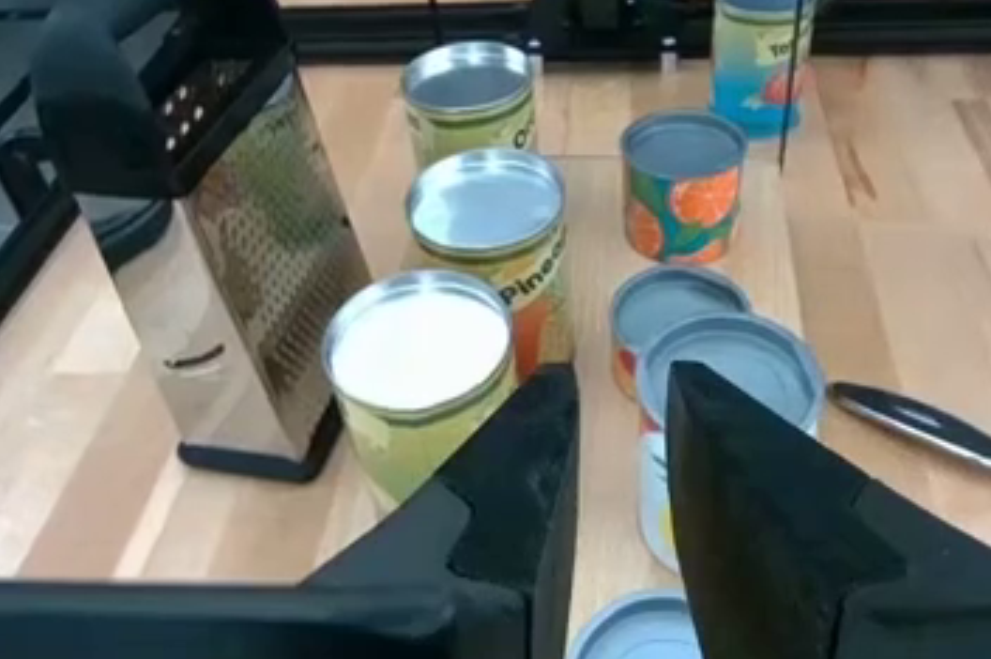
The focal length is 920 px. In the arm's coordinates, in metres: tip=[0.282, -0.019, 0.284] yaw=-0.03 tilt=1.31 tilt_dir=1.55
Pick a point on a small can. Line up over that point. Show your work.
Small can: pixel (682, 147)
Going straight down, the gripper lands: below the picture
Gap right in the picture: about 0.060 m
Gap up in the picture: about 0.336 m
Picture right, in the arm's axes = (cos(yaw), sin(yaw)) = (cos(-0.03), sin(-0.03)) = (1.000, -0.030)
Picture up, in the arm's axes = (-sin(yaw), cos(yaw)) = (0.030, 1.000)
Move = gap right * picture right + gap up * picture up = 0.060 * (1.000, -0.030) + 0.336 * (0.030, 1.000) = (0.070, 0.334) m
Goal = tip + move = (0.282, -0.019) + (0.070, 0.334) = (0.352, 0.315) m
Distance to move = sqrt(0.070^2 + 0.334^2) = 0.341 m
Lined up to begin with (within 0.02 m)? 0.341 >= 0.02, so no
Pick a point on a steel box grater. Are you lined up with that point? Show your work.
Steel box grater: pixel (181, 145)
Going straight down, the gripper lands: below the picture
Gap right in the picture: about -0.150 m
Gap up in the picture: about 0.228 m
Picture right, in the arm's axes = (cos(yaw), sin(yaw)) = (cos(-0.03), sin(-0.03)) = (1.000, -0.030)
Picture up, in the arm's axes = (-sin(yaw), cos(yaw)) = (0.030, 1.000)
Move = gap right * picture right + gap up * picture up = -0.150 * (1.000, -0.030) + 0.228 * (0.030, 1.000) = (-0.143, 0.233) m
Goal = tip + move = (0.282, -0.019) + (-0.143, 0.233) = (0.139, 0.214) m
Distance to move = sqrt((-0.143)^2 + 0.233^2) = 0.273 m
Lined up (within 0.02 m)? 0.273 >= 0.02, so no
